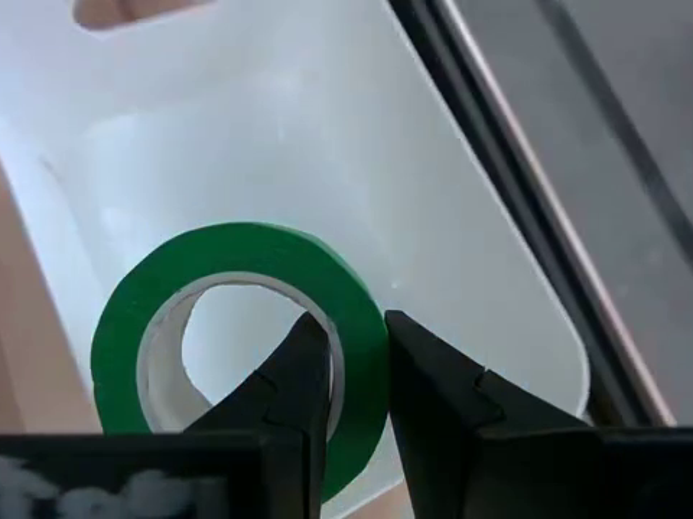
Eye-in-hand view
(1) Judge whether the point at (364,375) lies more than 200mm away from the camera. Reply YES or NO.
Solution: NO.
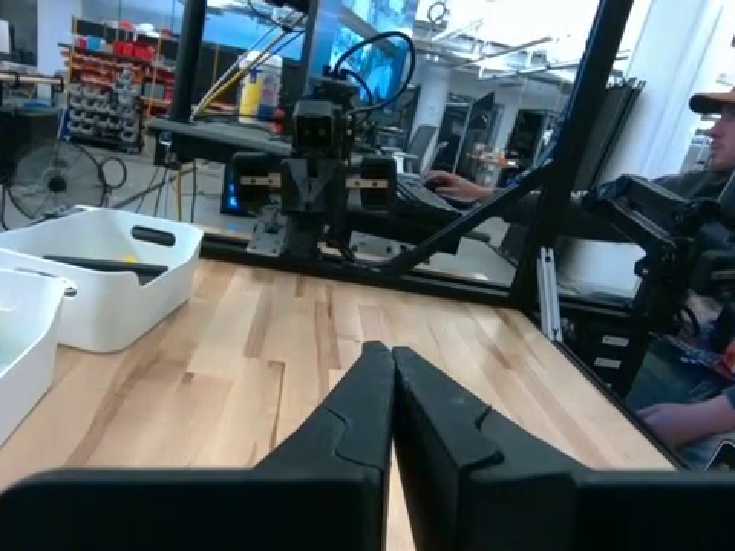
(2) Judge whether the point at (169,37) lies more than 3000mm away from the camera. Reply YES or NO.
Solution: YES.
